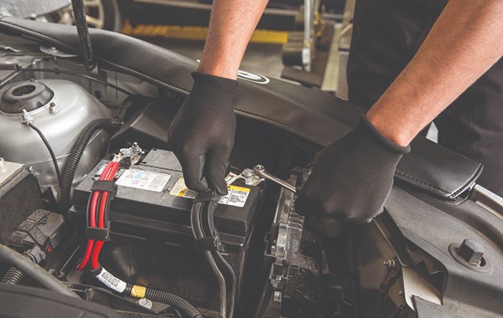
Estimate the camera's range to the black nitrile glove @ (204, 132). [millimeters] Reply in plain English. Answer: The black nitrile glove @ (204, 132) appears at a camera distance of 933 mm.
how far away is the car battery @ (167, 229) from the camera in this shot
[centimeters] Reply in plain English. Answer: The distance from the camera to the car battery @ (167, 229) is 91.3 cm.
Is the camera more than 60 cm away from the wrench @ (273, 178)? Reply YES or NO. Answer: YES
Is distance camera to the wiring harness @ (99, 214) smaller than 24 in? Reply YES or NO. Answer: NO
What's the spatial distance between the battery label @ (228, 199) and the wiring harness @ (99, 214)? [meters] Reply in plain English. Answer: The vector from the battery label @ (228, 199) to the wiring harness @ (99, 214) has a length of 0.181 m.
